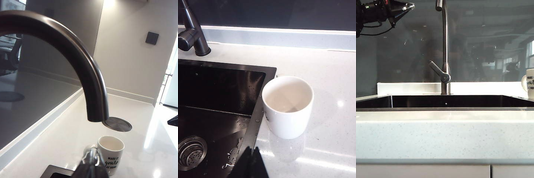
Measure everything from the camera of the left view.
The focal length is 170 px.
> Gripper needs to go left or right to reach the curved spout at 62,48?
left
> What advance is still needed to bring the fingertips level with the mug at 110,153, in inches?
about 11.1 in
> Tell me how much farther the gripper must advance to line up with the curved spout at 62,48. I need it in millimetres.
about 97 mm
